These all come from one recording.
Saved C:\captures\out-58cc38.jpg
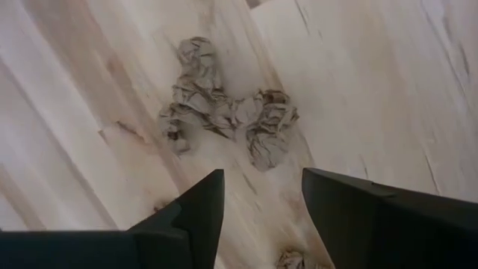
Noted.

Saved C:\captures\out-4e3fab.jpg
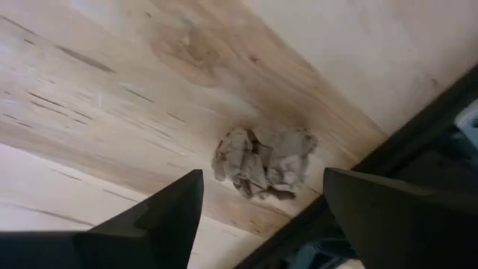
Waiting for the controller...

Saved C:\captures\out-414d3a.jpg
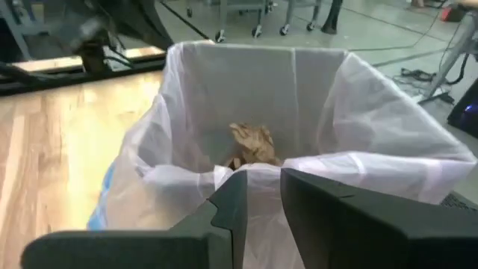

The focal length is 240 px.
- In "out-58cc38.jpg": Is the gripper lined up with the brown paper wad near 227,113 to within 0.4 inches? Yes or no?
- No.
